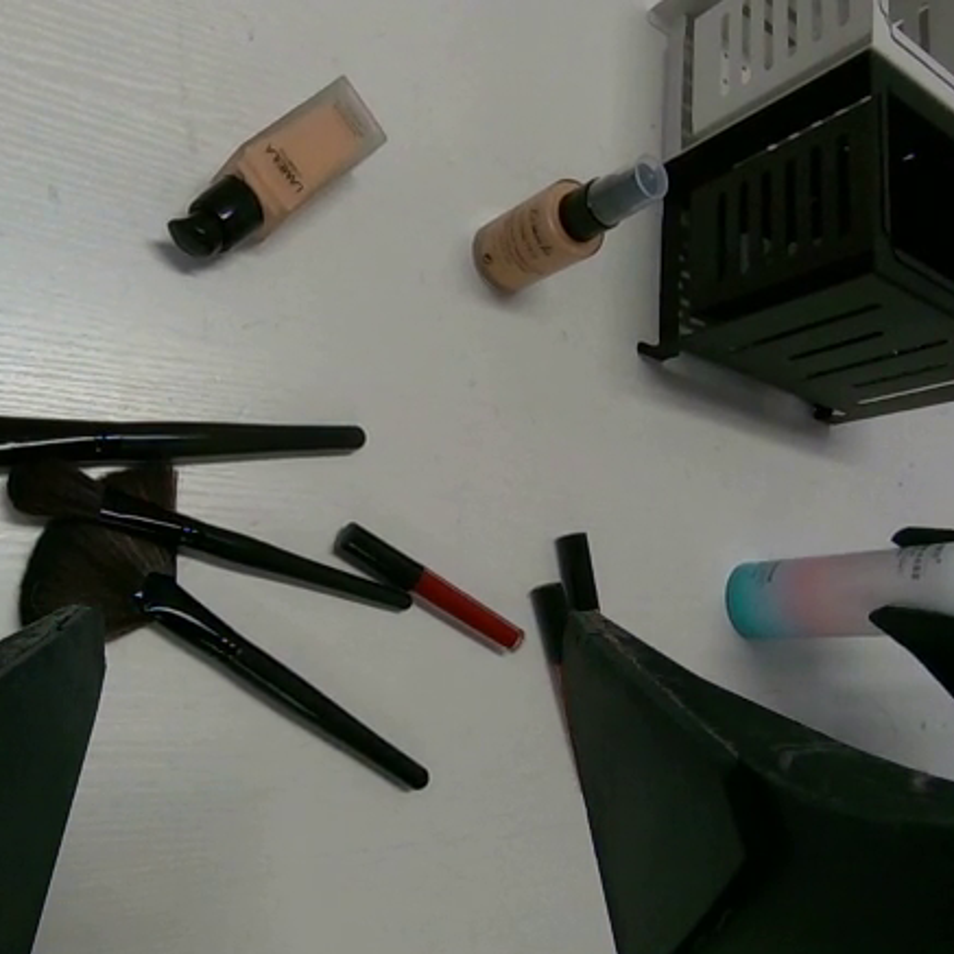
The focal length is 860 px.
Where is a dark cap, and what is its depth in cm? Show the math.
Position in the image: (228, 212)
Edge pixels: (184, 250), (252, 192)
Span in pixels = sqrt((252 - 184)^2 + (250 - 192)^2) = 89 px
True span ≈ 3.4 cm
Distance = focal length * true span / span in pixels = 860 * 3.4 / 89 = 32.9 cm
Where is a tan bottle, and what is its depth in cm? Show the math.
Position in the image: (311, 147)
Edge pixels: (246, 142), (298, 209)
Span in pixels = sqrt((298 - 246)^2 + (209 - 142)^2) = 85 px
True span ≈ 3.1 cm
Distance = focal length * true span / span in pixels = 860 * 3.1 / 85 = 31.4 cm
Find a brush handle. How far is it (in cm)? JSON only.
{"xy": [164, 601], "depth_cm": 31.4}
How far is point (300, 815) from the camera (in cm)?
34.4
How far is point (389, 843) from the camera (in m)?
0.364
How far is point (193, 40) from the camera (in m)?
0.352
